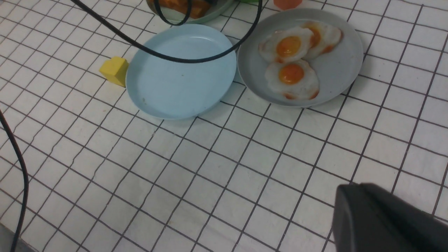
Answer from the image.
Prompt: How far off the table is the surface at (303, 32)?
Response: Approximately 2.5 centimetres.

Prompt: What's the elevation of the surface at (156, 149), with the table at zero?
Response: Approximately 0.0 centimetres.

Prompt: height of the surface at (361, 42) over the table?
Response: Approximately 1.8 centimetres.

